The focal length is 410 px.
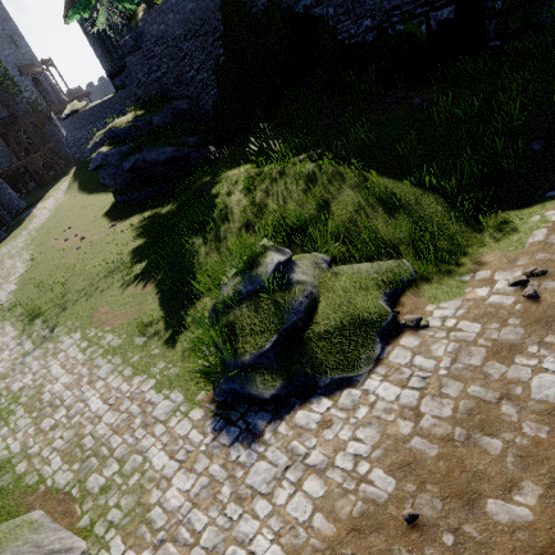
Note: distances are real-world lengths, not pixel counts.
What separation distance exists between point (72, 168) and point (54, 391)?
42.3m

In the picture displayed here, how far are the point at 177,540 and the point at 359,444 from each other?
9.33ft

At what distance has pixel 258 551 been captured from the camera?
4877mm

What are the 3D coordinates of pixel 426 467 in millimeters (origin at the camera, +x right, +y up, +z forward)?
(1821, -2356, 5069)

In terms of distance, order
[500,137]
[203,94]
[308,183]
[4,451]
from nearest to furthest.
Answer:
[4,451], [500,137], [308,183], [203,94]

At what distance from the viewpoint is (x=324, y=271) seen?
28.3 feet

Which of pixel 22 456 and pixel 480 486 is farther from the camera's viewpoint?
pixel 22 456

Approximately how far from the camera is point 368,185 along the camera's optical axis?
992 centimetres

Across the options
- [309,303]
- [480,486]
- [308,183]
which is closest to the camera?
[480,486]

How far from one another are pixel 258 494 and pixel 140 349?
541 cm

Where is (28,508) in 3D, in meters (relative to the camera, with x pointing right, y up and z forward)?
(-4.43, -4.12, 6.76)

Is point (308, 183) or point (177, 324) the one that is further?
point (308, 183)

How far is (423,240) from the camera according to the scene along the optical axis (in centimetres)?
847

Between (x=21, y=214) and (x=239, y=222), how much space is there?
102ft

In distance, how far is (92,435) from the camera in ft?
25.6

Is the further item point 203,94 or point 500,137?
point 203,94

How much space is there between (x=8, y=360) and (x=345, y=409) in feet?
36.7

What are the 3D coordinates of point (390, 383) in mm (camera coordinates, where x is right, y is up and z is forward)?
(1692, -1634, 6272)

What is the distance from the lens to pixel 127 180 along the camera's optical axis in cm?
2269

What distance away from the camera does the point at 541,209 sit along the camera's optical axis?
7.90 meters

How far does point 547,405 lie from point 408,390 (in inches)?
65.1

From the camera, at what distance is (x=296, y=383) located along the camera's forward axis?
22.1ft

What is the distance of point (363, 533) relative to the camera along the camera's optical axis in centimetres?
467
